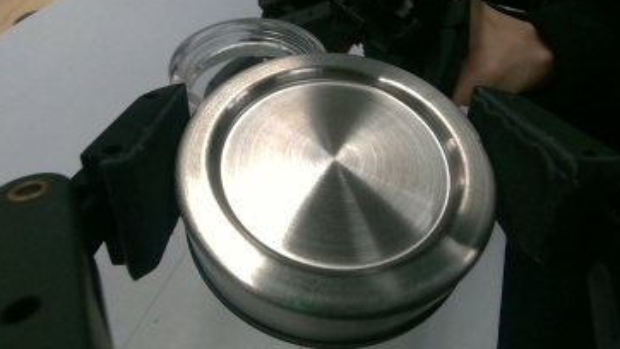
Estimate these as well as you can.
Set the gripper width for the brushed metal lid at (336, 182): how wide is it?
Approximately 7.1 centimetres.
